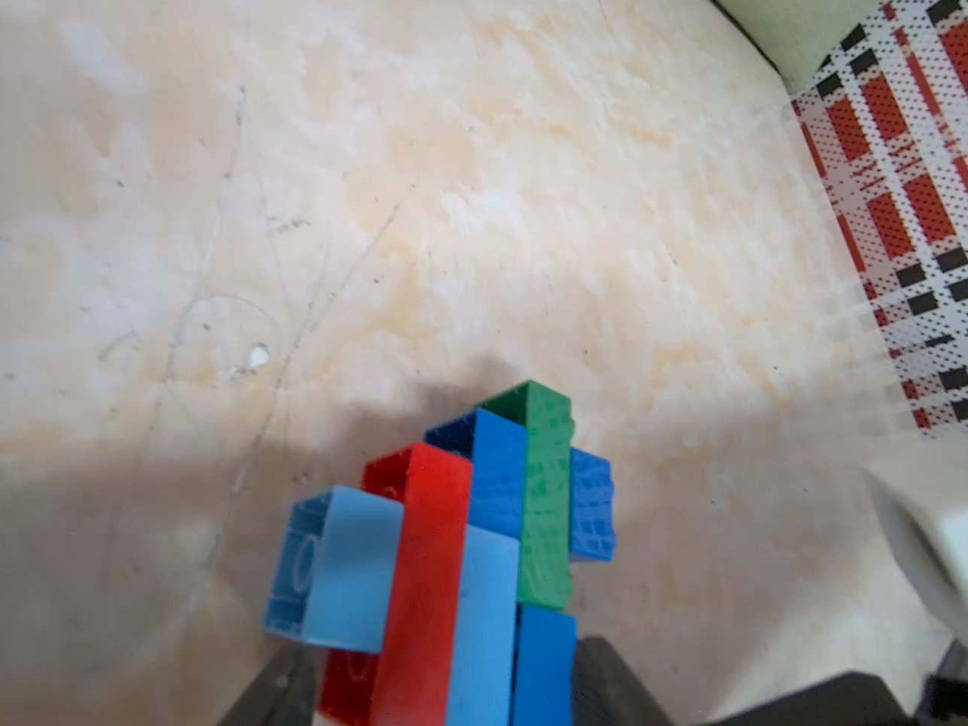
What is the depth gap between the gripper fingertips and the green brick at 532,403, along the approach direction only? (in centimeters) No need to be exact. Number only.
8
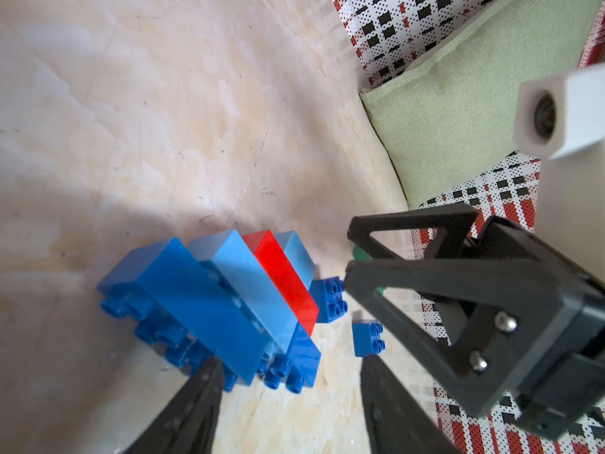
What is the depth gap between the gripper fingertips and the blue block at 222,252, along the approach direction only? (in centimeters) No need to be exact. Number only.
3
